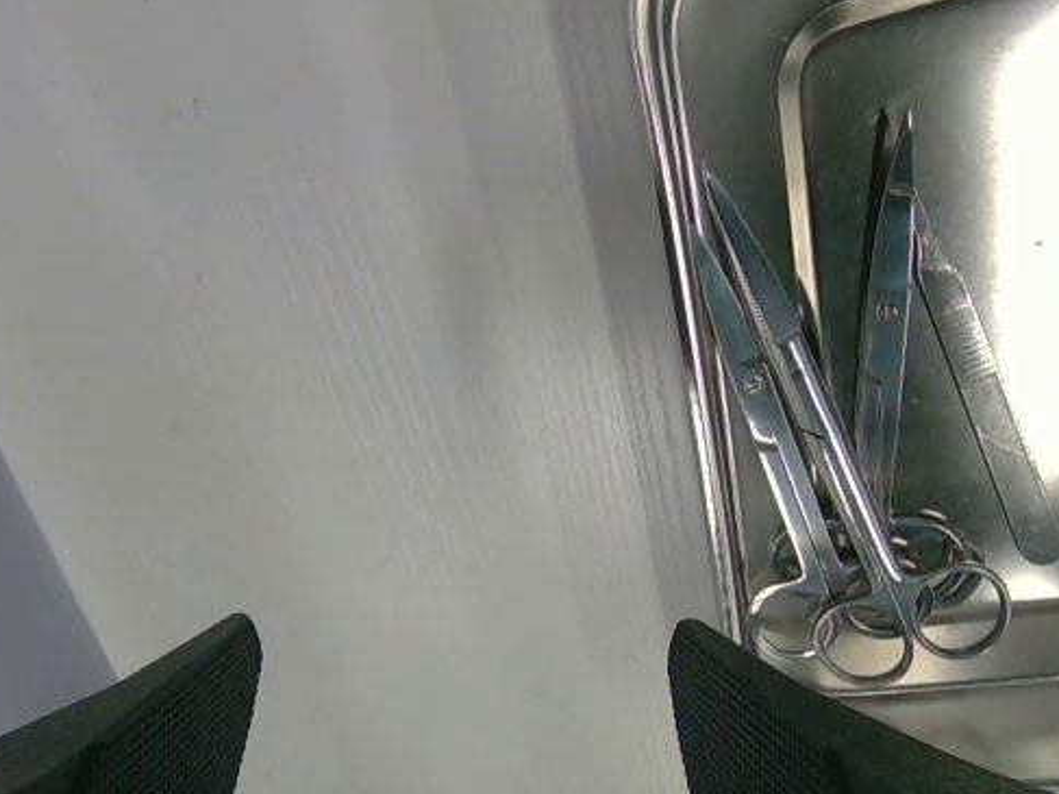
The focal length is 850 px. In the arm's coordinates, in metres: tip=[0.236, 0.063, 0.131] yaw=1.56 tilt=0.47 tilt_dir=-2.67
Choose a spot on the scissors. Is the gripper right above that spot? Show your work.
Scissors: at (892, 597)
Spot straight below the gripper: (559, 415)
Gap right in the picture ≈ 0.102 m
Gap up in the picture ≈ -0.044 m
Picture right, in the arm's axes = (cos(yaw), sin(yaw)) = (cos(1.56), sin(1.56)) = (0.011, 1.000)
Picture up, in the arm's axes = (-sin(yaw), cos(yaw)) = (-1.000, 0.011)
Move = gap right × picture right + gap up × picture up = 0.102 × (0.011, 1.000) + (-0.044) × (-1.000, 0.011) = (0.045, 0.102) m
Goal = tip + move = (0.236, 0.063) + (0.045, 0.102) = (0.281, 0.165) m
Distance to move = √(0.045² + 0.102²) = 0.111 m
Lined up (within 0.02 m)? 0.111 ≥ 0.02, so no
